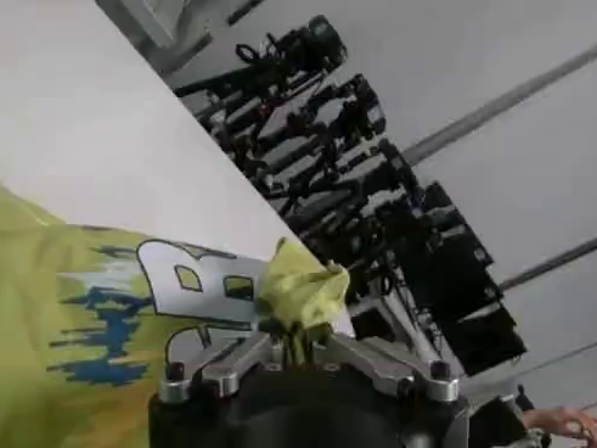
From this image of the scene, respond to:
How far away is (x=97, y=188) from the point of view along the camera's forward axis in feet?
0.923

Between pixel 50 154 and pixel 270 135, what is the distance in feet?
3.214

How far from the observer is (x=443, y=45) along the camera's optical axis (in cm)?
162.4

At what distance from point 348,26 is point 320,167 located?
556mm

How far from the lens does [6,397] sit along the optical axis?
0.154 m

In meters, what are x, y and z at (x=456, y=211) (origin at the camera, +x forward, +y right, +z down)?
(1.837, 0.699, -0.057)

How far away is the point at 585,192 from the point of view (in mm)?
2306

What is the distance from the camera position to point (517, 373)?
3.311 meters

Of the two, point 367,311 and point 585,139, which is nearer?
point 367,311

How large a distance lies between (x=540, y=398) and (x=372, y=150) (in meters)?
2.881

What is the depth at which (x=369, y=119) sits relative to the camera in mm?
1256

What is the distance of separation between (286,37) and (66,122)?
1.027 metres

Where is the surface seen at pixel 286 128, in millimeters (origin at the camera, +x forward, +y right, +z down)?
(1174, -38, -278)

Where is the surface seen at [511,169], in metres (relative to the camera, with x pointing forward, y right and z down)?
(2.101, 1.070, -0.273)

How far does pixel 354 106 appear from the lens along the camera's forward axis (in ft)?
4.118

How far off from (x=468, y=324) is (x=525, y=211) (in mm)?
750

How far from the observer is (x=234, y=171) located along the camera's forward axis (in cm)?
59.7

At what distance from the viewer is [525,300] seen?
2.772 metres

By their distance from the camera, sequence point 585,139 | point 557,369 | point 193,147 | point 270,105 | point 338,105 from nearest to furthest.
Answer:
point 193,147 → point 270,105 → point 338,105 → point 585,139 → point 557,369

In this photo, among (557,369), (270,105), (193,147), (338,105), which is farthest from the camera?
(557,369)

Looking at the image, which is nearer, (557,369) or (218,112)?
(218,112)

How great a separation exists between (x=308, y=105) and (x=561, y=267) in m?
2.248

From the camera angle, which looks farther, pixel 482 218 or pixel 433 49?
pixel 482 218
